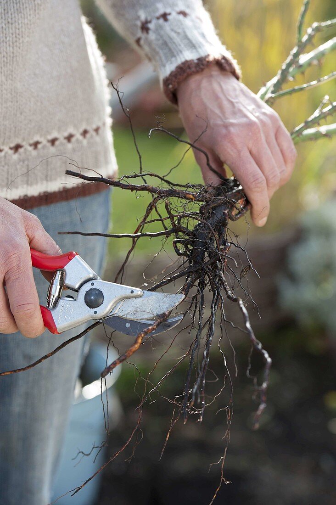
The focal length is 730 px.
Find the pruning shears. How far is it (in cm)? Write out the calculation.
Pixel: (98, 299)
Opposite edges: (33, 266), (180, 320)
Apparent size = sqrt((180 - 33)^2 + (320 - 266)^2) = 157 px
Real size: about 14.5 cm
Depth = focal length * real size / apparent size = 730 * 14.5 / 157 = 67.4 cm
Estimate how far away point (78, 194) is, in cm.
80.1
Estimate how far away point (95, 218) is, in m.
0.835
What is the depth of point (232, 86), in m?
0.793
